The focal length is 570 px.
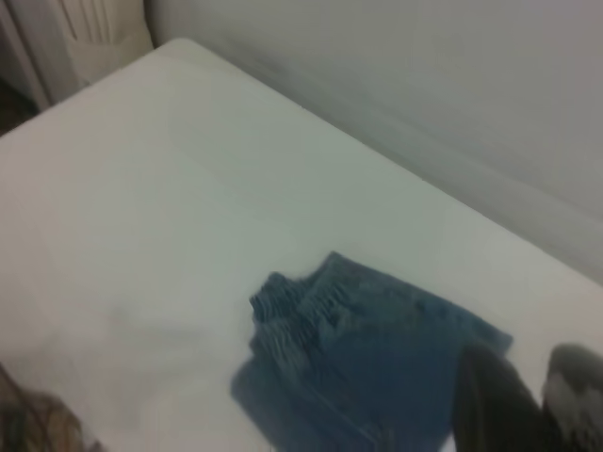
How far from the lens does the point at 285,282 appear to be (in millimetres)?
721

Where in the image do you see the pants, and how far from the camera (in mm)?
(378, 358), 674 mm

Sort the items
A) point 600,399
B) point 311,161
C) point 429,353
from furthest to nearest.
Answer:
point 311,161 > point 429,353 > point 600,399

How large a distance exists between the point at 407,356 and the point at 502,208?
329 mm

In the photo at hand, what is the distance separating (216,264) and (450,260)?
32.6 cm

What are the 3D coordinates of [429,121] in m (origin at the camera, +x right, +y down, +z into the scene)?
(0.201, -0.169, 0.876)

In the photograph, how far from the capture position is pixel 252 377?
2.219 ft

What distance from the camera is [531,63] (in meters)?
0.707

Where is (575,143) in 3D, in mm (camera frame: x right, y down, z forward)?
(352, -112, 732)

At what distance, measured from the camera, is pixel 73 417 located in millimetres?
662

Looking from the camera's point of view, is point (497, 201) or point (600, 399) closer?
point (600, 399)

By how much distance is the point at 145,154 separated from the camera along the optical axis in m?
0.924

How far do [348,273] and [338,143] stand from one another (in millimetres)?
286

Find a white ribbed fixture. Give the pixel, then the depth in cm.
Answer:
(94, 28), 112.3 cm

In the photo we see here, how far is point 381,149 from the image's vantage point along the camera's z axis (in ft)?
3.239

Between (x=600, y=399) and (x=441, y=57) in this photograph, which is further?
(x=441, y=57)

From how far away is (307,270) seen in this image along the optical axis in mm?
786

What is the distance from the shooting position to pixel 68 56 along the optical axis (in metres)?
1.373

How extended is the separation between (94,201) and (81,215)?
0.031m
